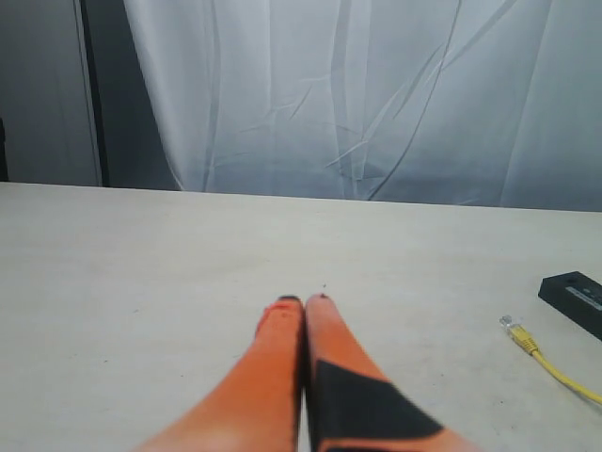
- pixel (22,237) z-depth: 55.1 centimeters
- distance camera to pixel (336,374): 8.0 centimeters
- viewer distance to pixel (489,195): 81.4 centimeters
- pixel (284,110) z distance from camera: 74.0 centimeters
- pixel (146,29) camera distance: 68.0 centimeters
